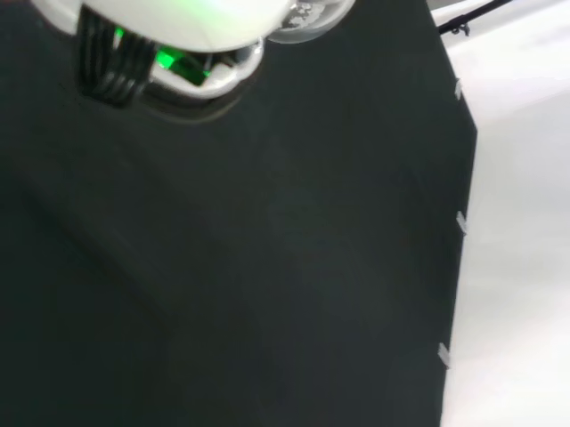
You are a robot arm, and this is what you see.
Input: In this picture, how far from the camera is point (365,65)? Use centimeters. Reply in plain English.
Output: The scene depth at point (365,65) is 70.3 centimetres.
Input: I need to know: is point (464,386) nearer the camera than point (43,107) is? (yes/no)
Output: No
Input: For point (30,309) and point (251,105), which is farther from the camera? Reply in plain English.
Output: Comparing point (30,309) with point (251,105), the object at greater depth is point (251,105).
Input: Which is the more faraway one, point (141,335) or point (187,174)? Reply in plain English.
Output: As for point (141,335) and point (187,174), the farther away is point (187,174).
